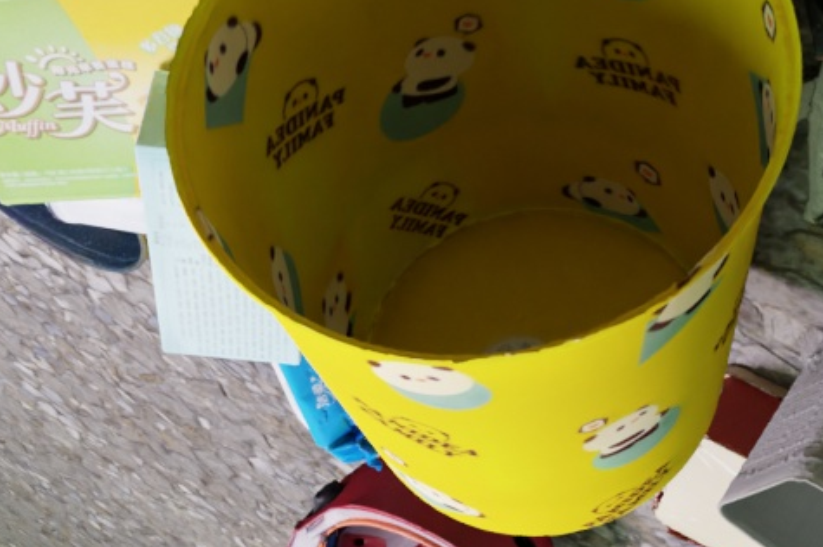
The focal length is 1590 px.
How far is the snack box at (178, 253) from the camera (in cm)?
78.6
